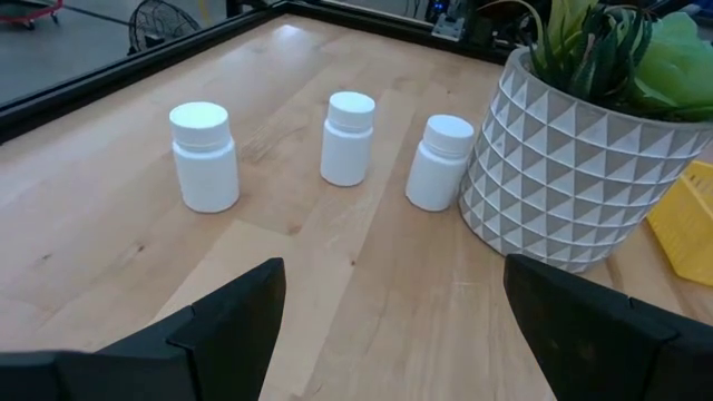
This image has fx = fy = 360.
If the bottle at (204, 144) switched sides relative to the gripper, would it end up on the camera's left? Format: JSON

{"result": "no"}

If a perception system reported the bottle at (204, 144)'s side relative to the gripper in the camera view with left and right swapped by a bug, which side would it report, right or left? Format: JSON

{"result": "right"}

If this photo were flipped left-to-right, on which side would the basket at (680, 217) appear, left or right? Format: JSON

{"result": "left"}

